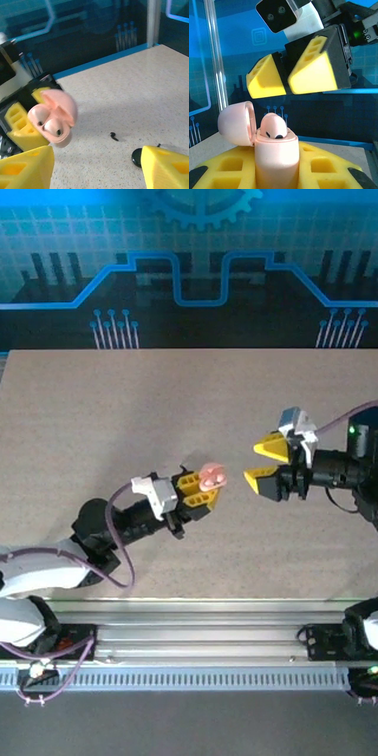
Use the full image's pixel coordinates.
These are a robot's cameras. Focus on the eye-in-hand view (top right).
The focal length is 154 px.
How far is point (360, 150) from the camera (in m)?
0.553
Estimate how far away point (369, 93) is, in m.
0.582
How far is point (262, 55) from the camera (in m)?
0.732
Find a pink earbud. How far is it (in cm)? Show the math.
Location: (274, 125)
Edges: (261, 123), (287, 129)
Size in the image = sqrt((287 - 261)^2 + (129 - 123)^2) = 27 px
Physical size: about 1.3 cm
Depth = focal length * physical size / size in the image = 154 * 1.3 / 27 = 7.4 cm
